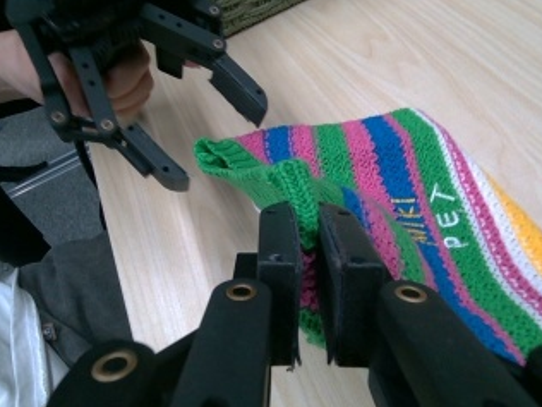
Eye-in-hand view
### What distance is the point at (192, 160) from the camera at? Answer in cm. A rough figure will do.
Approx. 28 centimeters

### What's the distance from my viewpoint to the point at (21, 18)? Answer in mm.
Approx. 182 millimeters

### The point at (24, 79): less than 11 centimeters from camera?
No

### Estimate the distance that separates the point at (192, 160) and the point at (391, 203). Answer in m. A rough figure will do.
Approx. 0.15 meters

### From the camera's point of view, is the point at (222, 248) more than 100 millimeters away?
Yes

